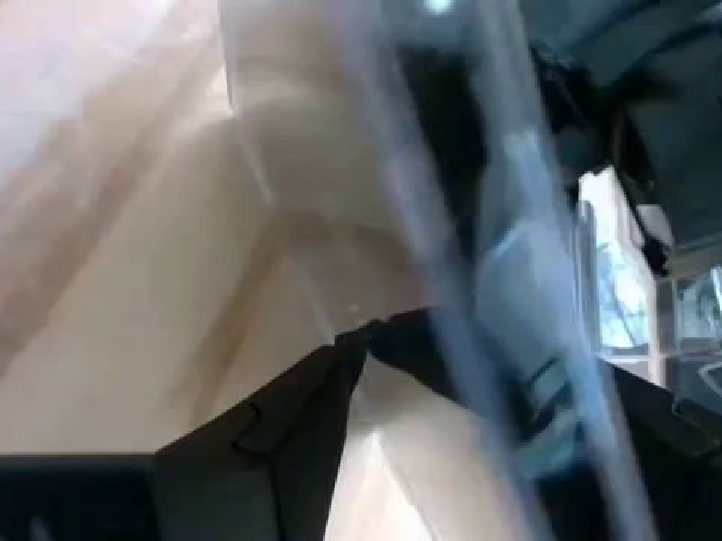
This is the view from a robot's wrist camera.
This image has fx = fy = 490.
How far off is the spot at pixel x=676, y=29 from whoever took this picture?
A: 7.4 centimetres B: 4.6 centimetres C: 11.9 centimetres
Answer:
C
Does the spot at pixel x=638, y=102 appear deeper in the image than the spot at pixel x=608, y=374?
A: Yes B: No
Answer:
A
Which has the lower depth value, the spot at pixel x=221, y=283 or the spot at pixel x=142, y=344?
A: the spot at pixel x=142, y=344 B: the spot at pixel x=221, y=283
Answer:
A
